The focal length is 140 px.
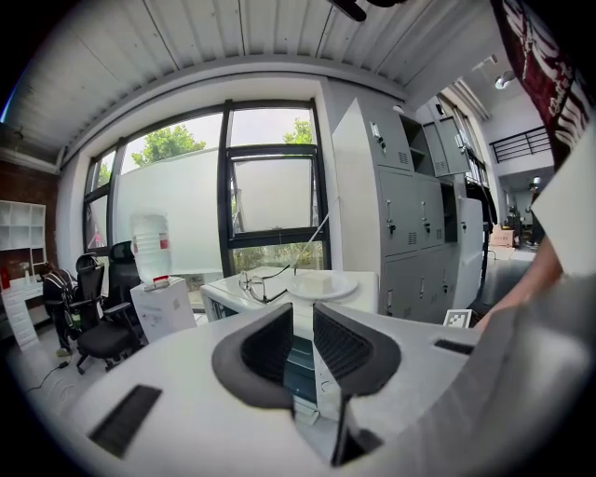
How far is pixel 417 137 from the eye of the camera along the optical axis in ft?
2.40

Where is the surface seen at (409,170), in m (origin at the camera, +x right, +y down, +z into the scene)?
(0.603, -0.355, 0.626)

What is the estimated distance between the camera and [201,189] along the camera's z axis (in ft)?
3.69

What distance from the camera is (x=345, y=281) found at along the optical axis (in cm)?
27.8

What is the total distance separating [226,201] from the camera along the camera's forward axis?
1123mm

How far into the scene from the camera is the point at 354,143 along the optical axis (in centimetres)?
70.0

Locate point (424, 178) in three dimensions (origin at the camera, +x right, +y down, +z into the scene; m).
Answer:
(0.743, -0.340, 0.649)

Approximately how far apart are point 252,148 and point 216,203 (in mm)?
609

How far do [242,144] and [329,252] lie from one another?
4.452ft

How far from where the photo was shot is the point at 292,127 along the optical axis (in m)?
1.29

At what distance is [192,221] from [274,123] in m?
1.29

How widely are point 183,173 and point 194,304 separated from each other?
131.9cm

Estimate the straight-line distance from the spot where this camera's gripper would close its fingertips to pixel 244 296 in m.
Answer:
0.20

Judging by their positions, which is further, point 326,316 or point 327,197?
point 327,197

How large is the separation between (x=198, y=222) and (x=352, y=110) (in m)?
1.48

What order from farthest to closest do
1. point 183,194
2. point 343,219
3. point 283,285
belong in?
1. point 183,194
2. point 343,219
3. point 283,285

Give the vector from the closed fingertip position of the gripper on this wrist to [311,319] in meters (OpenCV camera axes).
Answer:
(0.007, 0.063, 0.067)

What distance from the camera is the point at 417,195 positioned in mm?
637

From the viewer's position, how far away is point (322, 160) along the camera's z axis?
122.5 cm

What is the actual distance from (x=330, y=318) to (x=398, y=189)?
0.77 meters

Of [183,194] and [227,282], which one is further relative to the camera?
[183,194]

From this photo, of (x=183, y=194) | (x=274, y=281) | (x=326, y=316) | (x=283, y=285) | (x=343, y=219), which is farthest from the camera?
(x=183, y=194)

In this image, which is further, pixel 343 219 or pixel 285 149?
pixel 285 149

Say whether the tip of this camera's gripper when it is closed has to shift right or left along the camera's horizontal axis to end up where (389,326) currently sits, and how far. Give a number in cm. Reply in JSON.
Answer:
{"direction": "right", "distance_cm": 3.3}

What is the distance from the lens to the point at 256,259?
1.31 meters

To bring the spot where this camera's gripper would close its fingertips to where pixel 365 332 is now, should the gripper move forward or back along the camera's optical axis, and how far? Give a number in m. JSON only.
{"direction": "back", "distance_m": 0.058}

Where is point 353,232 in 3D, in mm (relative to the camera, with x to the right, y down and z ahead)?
(329, -15, 843)
